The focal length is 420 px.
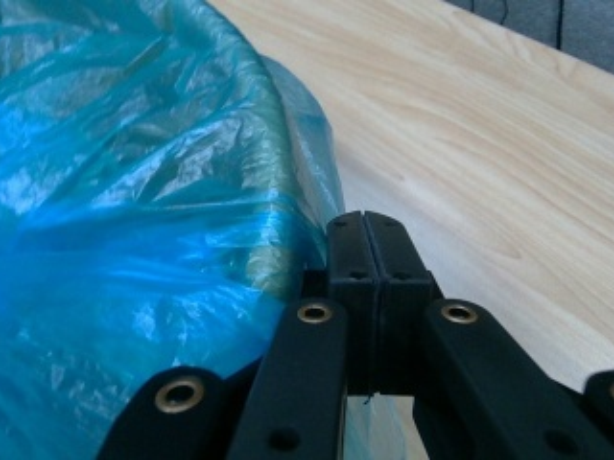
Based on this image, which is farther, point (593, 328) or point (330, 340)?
point (593, 328)

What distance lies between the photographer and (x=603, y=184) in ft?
0.93

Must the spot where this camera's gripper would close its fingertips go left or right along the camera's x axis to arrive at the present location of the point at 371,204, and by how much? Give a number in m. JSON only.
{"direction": "right", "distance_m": 0.036}

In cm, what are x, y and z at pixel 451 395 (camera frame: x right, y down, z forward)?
(2.1, 2.4, 6.0)

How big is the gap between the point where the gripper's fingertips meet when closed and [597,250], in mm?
232

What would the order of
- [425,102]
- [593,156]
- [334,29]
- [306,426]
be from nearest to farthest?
[306,426] → [593,156] → [425,102] → [334,29]

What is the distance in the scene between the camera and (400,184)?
312mm

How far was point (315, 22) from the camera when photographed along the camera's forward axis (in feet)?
1.39

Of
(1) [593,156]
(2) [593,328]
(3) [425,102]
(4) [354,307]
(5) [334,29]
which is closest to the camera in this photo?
(4) [354,307]

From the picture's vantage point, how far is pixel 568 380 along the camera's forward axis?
230 mm

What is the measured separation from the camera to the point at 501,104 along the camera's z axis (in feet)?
1.10

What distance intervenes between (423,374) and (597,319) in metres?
0.23

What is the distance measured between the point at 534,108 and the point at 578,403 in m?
0.33

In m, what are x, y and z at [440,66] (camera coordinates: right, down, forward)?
(0.119, -0.146, 0.366)

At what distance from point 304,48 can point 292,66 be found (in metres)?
0.03

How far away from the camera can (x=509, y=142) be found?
1.031ft

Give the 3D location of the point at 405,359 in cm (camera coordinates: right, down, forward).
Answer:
(1.9, 2.5, 8.0)

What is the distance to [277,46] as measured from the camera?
415mm

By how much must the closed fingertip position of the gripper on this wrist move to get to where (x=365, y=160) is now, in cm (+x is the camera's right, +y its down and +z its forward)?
(3.4, -6.2, 21.6)

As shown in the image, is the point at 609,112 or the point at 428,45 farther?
the point at 428,45

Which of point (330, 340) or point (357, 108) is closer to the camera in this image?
point (330, 340)

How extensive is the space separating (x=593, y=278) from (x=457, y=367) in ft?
0.83

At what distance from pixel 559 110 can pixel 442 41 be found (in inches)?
4.90

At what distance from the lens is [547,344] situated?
24.1 cm

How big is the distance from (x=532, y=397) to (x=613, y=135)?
0.34 metres

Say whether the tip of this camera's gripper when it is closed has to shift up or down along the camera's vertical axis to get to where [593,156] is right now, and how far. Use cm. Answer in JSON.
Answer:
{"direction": "up", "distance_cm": 6.1}

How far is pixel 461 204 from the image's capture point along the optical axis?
296mm
